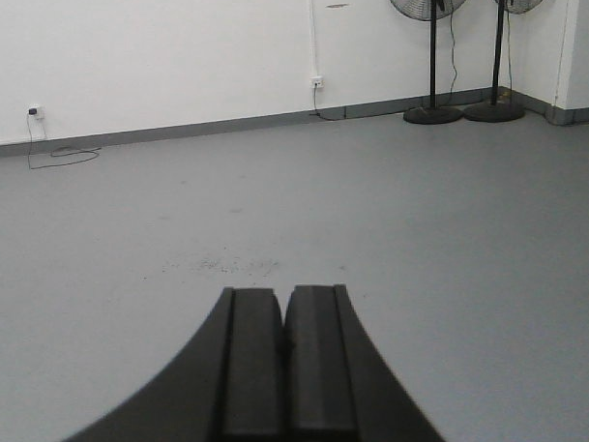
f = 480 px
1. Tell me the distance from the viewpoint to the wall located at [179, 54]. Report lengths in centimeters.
321.8 cm
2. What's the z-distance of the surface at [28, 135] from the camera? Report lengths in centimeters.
337.9 cm
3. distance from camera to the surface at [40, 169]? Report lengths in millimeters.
3106 mm
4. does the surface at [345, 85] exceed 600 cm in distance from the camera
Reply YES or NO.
NO
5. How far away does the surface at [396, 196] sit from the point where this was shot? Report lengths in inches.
89.0 in
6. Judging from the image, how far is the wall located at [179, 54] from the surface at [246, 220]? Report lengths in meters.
1.627 m
